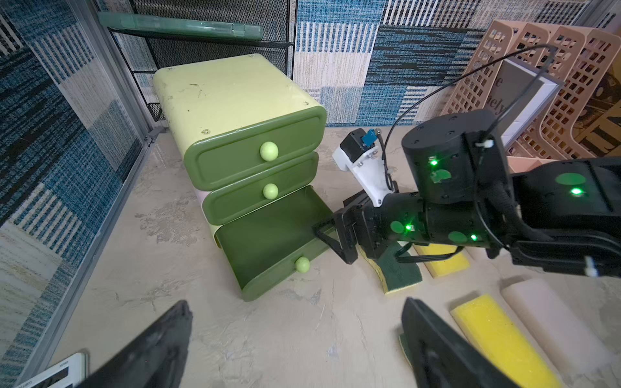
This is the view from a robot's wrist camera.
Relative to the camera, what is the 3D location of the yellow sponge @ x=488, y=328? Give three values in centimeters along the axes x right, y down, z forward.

(27.9, 19.4, 32.2)

